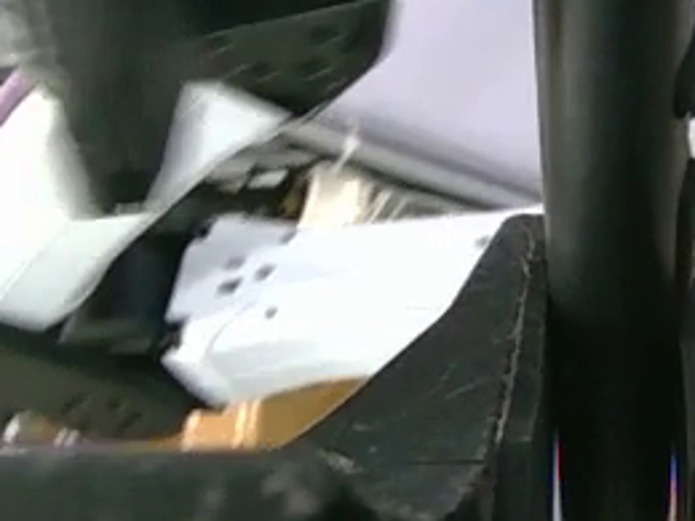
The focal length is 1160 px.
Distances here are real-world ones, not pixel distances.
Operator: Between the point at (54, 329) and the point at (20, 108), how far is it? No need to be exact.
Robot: 9 centimetres.
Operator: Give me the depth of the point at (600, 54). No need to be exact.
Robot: 9 centimetres.
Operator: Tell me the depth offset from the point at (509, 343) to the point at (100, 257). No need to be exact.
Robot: 34 centimetres.
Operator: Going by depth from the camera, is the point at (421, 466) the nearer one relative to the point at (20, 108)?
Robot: Yes.
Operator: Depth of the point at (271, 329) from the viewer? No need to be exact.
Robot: 46 centimetres.
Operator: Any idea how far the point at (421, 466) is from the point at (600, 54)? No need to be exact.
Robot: 3 centimetres.
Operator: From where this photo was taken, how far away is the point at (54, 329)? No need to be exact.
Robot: 47 centimetres.
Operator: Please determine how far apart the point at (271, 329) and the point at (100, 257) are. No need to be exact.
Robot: 7 centimetres.
